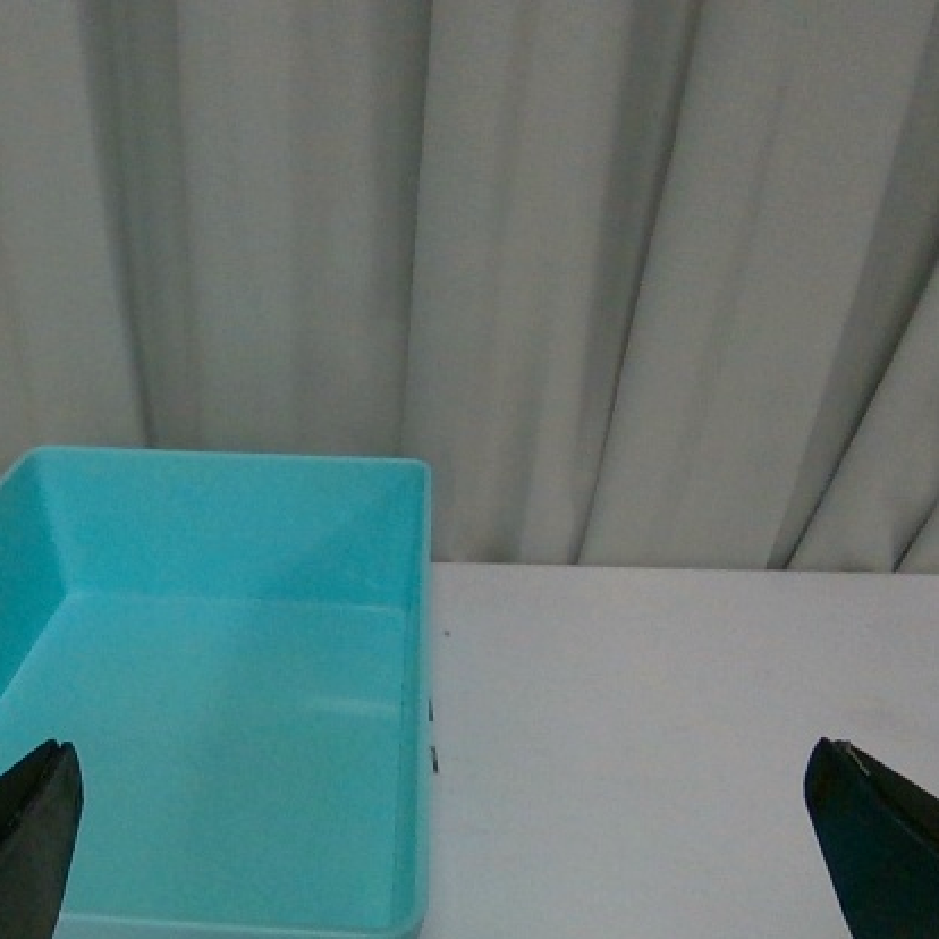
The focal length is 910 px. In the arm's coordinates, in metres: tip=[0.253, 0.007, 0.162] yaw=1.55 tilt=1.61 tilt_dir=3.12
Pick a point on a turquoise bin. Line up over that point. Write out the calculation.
Turquoise bin: at (193, 701)
Where the gripper would land: below the image
Error right in the image ≈ -0.086 m
Error up in the image ≈ 0.320 m
Image right, in the arm's axes = (cos(yaw), sin(yaw)) = (cos(1.55), sin(1.55)) = (0.021, 1.000)
Image up, in the arm's axes = (-sin(yaw), cos(yaw)) = (-1.000, 0.021)
Move = error right × image right + error up × image up = -0.086 × (0.021, 1.000) + 0.320 × (-1.000, 0.021) = (-0.322, -0.079) m
Target = tip + move = (0.253, 0.007) + (-0.322, -0.079) = (-0.069, -0.072) m
Distance to move = √((-0.322)² + (-0.079)²) = 0.332 m
Already lined up (within 0.02 m)? 0.332 ≥ 0.02, so no
